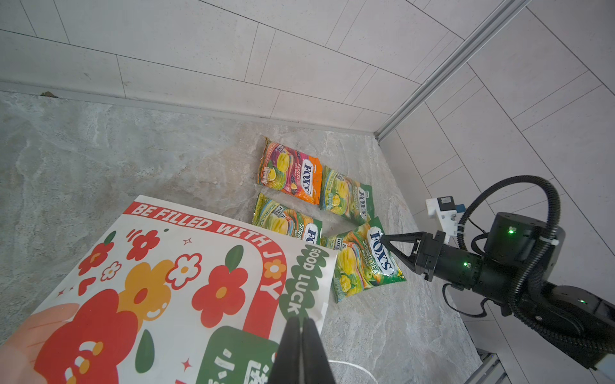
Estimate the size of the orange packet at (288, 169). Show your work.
Physical span ≈ 16.3 cm
Edges: (261, 160), (321, 182)
Apparent span = √((321 − 261)² + (182 − 160)²) = 64 px
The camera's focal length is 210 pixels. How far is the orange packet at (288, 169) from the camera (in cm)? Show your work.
Distance from the camera = focal length × physical span / apparent span = 210 × 16.3 / 64 = 53.5 cm
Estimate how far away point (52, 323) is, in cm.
15.9
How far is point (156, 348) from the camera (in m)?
0.144
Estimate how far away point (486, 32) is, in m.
0.552
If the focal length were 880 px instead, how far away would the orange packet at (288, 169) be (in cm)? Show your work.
Distance from the camera = focal length × physical span / apparent span = 880 × 16.3 / 64 = 224.1 cm
